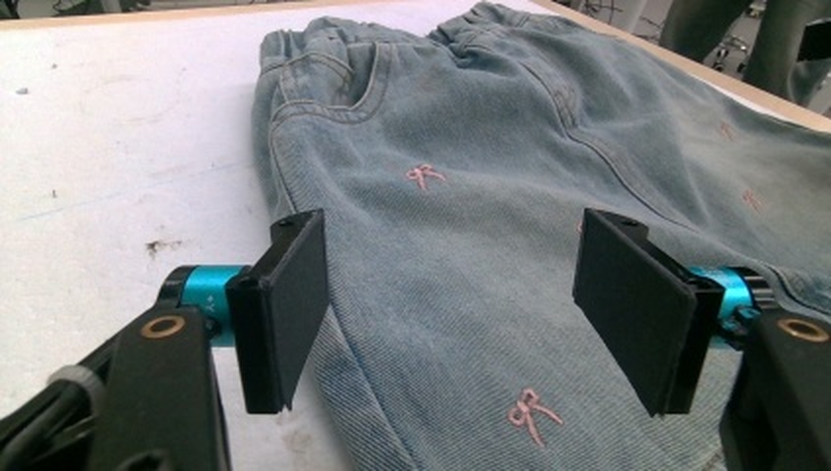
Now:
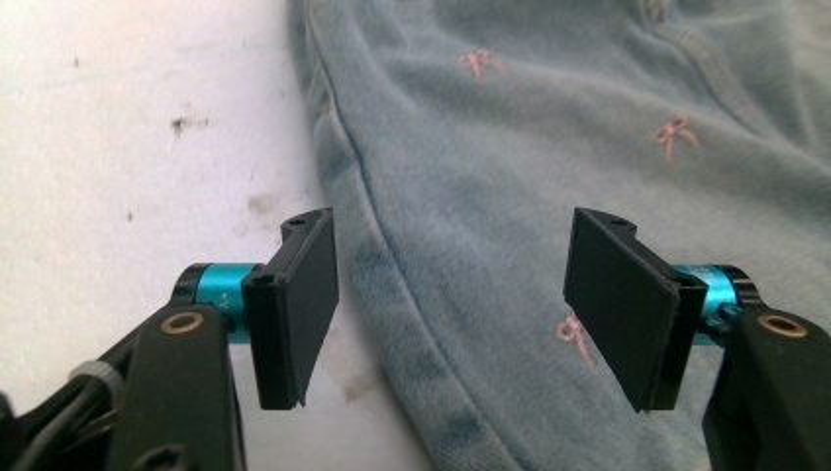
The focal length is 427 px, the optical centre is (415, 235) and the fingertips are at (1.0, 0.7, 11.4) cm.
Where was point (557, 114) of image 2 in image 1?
[495, 216]
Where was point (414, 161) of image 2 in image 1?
[372, 270]
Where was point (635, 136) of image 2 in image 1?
[563, 229]
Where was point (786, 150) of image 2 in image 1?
[687, 230]
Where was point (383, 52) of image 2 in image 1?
[339, 172]
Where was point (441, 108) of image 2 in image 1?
[394, 219]
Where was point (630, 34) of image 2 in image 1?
[550, 138]
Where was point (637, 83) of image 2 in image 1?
[562, 180]
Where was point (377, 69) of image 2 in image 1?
[335, 189]
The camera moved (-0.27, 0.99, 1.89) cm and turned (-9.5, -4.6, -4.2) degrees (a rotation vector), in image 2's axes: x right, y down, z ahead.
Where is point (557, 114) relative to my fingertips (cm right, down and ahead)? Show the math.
Match in image 1: (495, 216)
Lens distortion: small
With the camera's turn undone = (495, 216) rotated by (9.5, 4.6, 4.2) degrees = (537, 150)
Parallax in y = 150 − 114 = 36 px
Pixels from centre = 150 − 235 = -85 px
Depth = (focal length × move down − pixels from centre × move ahead) ÷ parallax = (427 × 0.99 − (-85) × 1.89) ÷ 36 = (422.73 − (-160.65)) ÷ 36 = 583.38 ÷ 36 = 16.2 cm
Right of the camera = (x − centre x) × depth ÷ focal length = (557 − 415) × 16.2 ÷ 427 = 5.4 cm
Down from the camera = (y − centre y) × depth ÷ focal length = (114 − 235) × 16.2 ÷ 427 = -4.6 cm
From the fingertips = (right, down, depth) − fingertips = (5.4, -4.6, 16.2) − (1.0, 0.7, 11.4) = (4.4, -5.3, 4.8) cm
Between the fingers? no
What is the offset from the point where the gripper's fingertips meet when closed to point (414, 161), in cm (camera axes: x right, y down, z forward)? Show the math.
Match in image 1: (372, 270)
Lens distortion: small
With the camera's turn undone = (372, 270) rotated by (9.5, 4.6, 4.2) degrees = (407, 197)
Parallax in y = 197 − 161 = 36 px
Pixels from centre = 197 − 235 = -38 px
Depth = (focal length × move down − pixels from centre × move ahead) ÷ parallax = (427 × 0.99 − (-38) × 1.89) ÷ 36 = (422.73 − (-71.82)) ÷ 36 = 494.55 ÷ 36 = 13.7 cm
Right of the camera = (x − centre x) × depth ÷ focal length = (414 − 415) × 13.7 ÷ 427 = 0.0 cm
Down from the camera = (y − centre y) × depth ÷ focal length = (161 − 235) × 13.7 ÷ 427 = -2.4 cm
From the fingertips = (right, down, depth) − fingertips = (0.0, -2.4, 13.7) − (1.0, 0.7, 11.4) = (-1.0, -3.1, 2.3) cm
Between the fingers? no
